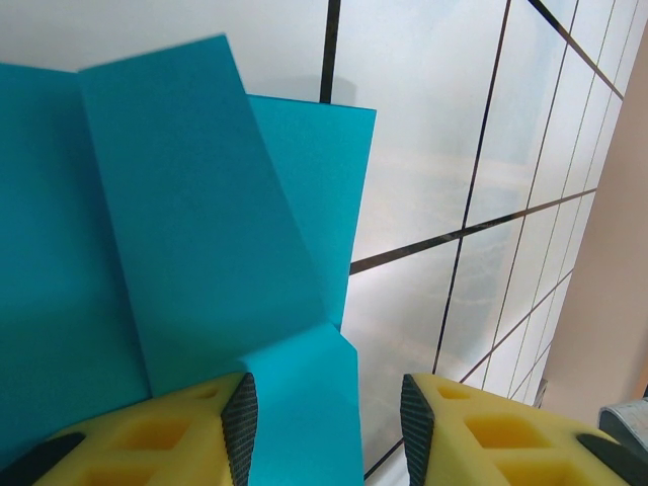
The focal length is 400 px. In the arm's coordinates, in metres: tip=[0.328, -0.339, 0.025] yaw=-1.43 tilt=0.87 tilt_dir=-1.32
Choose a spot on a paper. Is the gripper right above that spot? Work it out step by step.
Paper: pixel (203, 224)
Spot straight below the gripper: (288, 367)
Gap right in the image ≈ -0.018 m
Gap up in the image ≈ 0.043 m
Image right, in the arm's axes = (cos(yaw), sin(yaw)) = (cos(-1.43), sin(-1.43)) = (0.140, -0.990)
Image up, in the arm's axes = (-sin(yaw), cos(yaw)) = (0.990, 0.140)
Move = gap right × image right + gap up × image up = -0.018 × (0.140, -0.990) + 0.043 × (0.990, 0.140) = (0.040, 0.024) m
Target = tip + move = (0.328, -0.339) + (0.040, 0.024) = (0.368, -0.315) m
Distance to move = √(0.040² + 0.024²) = 0.047 m
Lined up (within 0.02 m)? 0.047 ≥ 0.02, so no
